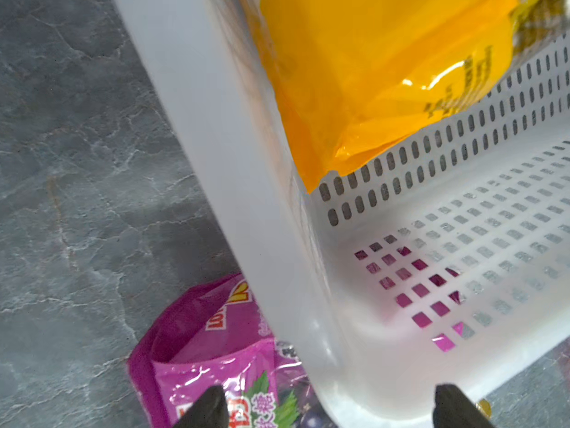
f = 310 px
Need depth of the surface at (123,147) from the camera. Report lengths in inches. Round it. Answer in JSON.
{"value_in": 7}
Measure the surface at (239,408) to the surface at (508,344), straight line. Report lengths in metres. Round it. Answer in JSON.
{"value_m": 0.11}
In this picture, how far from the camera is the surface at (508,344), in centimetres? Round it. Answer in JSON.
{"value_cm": 11}
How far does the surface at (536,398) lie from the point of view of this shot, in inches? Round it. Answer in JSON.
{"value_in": 11}
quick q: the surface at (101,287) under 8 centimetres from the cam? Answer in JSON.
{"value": false}
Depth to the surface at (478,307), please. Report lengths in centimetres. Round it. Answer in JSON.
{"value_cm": 12}
